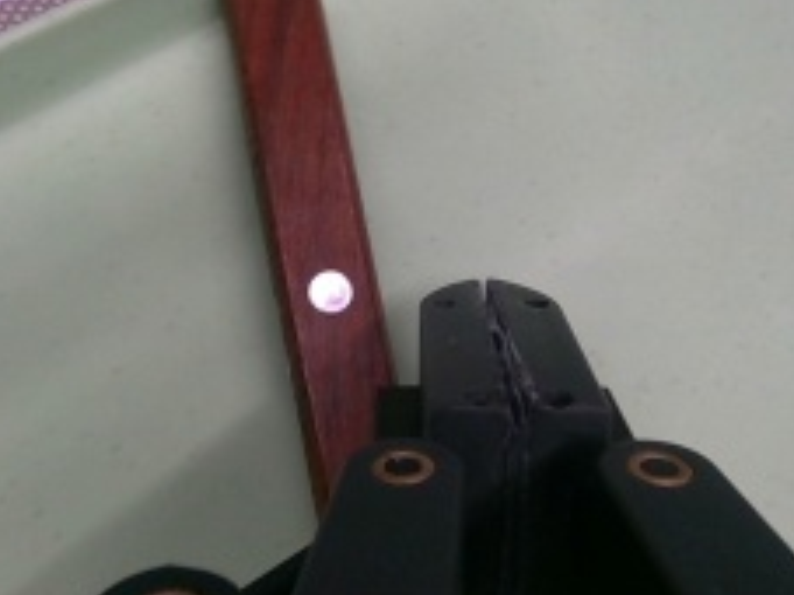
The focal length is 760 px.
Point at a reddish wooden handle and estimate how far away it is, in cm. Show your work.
Location: (278, 36)
Opposite edges: (267, 240), (363, 223)
Size in pixels = √((363 - 267)² + (240 - 223)²) = 97 px
Physical size ≈ 1.5 cm
Depth = focal length · physical size / size in pixels = 760 · 1.5 / 97 = 11.8 cm
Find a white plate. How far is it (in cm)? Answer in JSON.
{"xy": [757, 113], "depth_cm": 15.1}
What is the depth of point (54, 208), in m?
0.114
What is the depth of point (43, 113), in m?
0.119
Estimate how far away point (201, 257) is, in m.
0.116
